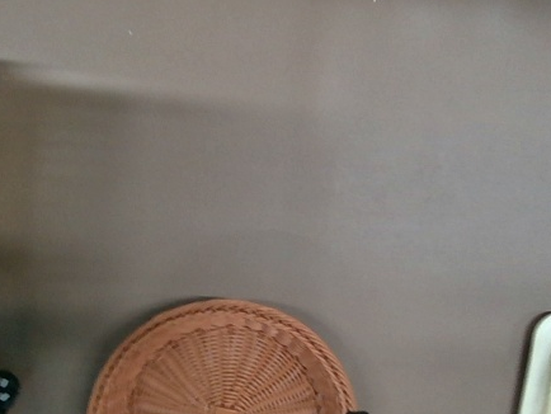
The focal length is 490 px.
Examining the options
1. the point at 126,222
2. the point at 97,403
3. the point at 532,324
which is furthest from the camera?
the point at 532,324

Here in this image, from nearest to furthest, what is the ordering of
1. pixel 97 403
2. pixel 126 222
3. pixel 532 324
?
pixel 97 403, pixel 126 222, pixel 532 324

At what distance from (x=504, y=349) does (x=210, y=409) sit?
0.369m

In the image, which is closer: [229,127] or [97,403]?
[97,403]

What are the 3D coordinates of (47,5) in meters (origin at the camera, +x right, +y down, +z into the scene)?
(-0.249, -0.219, 0.555)

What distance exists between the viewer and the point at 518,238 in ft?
1.967

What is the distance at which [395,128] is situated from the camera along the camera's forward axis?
1.926 feet

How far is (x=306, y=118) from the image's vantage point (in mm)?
578

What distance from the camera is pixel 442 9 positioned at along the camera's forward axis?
592 mm

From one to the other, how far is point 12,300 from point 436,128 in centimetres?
52.8

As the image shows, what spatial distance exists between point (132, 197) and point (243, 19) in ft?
0.775

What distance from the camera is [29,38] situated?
553 mm

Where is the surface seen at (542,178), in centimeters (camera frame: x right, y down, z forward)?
(32.5, -3.4, 60.2)

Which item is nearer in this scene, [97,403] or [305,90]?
[97,403]

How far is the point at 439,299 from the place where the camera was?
0.591m

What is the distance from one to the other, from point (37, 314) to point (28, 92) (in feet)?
0.814

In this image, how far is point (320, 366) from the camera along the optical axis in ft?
1.764

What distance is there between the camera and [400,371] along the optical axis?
1.925 feet

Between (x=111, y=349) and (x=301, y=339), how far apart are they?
222mm

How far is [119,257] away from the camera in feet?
1.834

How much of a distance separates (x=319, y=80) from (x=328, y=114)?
0.040 metres

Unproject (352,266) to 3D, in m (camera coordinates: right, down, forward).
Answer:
(0.091, 0.071, 0.582)

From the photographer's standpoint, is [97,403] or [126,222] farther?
[126,222]
